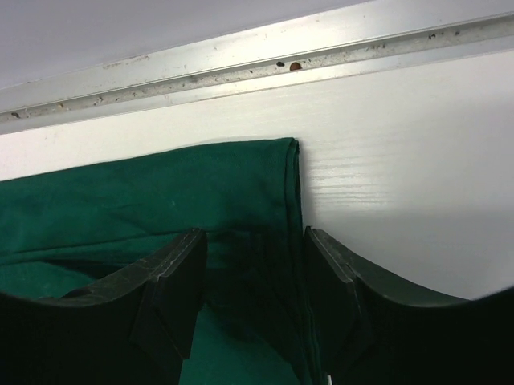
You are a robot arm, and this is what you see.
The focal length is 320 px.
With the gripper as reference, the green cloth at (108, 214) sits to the left.
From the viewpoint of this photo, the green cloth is 18.9 centimeters away.
